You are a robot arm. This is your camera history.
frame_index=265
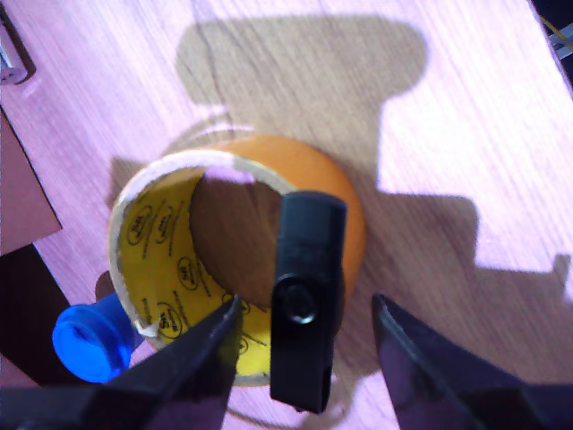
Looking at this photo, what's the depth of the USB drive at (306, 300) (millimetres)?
The depth is 114 mm.
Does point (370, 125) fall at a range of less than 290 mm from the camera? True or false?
True.
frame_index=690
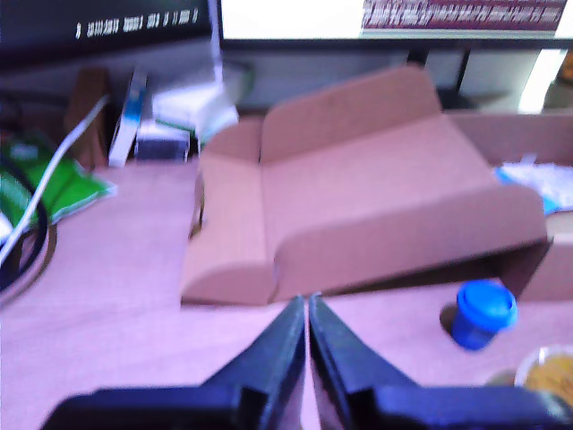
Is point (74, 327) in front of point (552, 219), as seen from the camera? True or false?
True.
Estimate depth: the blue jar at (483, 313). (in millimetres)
Looks like 258 mm.
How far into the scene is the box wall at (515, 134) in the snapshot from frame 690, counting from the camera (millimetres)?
449 mm or so.
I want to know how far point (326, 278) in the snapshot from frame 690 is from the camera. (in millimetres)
The camera is 289 mm from point (326, 278) in the snapshot from frame 690.
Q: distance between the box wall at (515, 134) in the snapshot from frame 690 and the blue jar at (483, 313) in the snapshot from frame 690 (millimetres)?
Around 275 mm, point to point.
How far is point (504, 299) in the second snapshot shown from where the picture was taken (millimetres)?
About 266 mm.
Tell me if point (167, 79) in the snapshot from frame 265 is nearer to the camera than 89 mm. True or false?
False.
